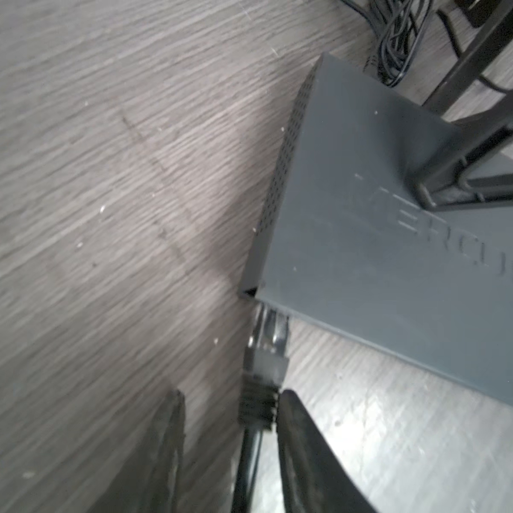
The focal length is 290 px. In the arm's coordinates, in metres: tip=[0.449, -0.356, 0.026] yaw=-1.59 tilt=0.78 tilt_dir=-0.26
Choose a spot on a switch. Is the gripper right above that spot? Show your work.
Switch: pixel (430, 311)
Going straight down, the gripper lands at: (219, 404)
Offset right in the image ≈ 0.074 m
Offset up in the image ≈ 0.029 m
Image right, in the arm's axes = (cos(yaw), sin(yaw)) = (cos(-1.59), sin(-1.59)) = (-0.019, -1.000)
Image up, in the arm's axes = (-sin(yaw), cos(yaw)) = (1.000, -0.019)
Move = offset right × image right + offset up × image up = 0.074 × (-0.019, -1.000) + 0.029 × (1.000, -0.019) = (0.028, -0.075) m
New position = tip + move = (0.449, -0.356) + (0.028, -0.075) = (0.477, -0.431) m
Length of the move = √(0.028² + (-0.075)²) = 0.080 m
Lined up (within 0.02 m)? 0.080 ≥ 0.02, so no
